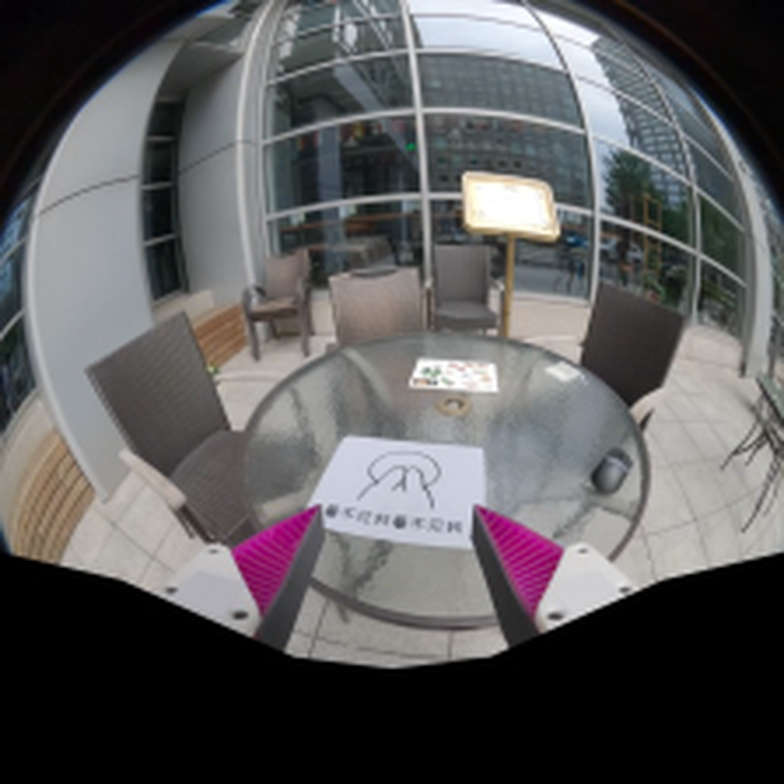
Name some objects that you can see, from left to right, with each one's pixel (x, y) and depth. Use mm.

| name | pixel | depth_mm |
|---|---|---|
| brown wicker chair | [159, 390] | 921 |
| wooden bench | [222, 330] | 2842 |
| brown wicker chair | [285, 292] | 3018 |
| brown wicker chair | [365, 302] | 1602 |
| white paper sheet | [390, 491] | 467 |
| colorful printed card | [432, 372] | 803 |
| brown wicker chair | [460, 271] | 2588 |
| gold sign stand | [516, 208] | 1080 |
| brown wicker chair | [631, 344] | 1049 |

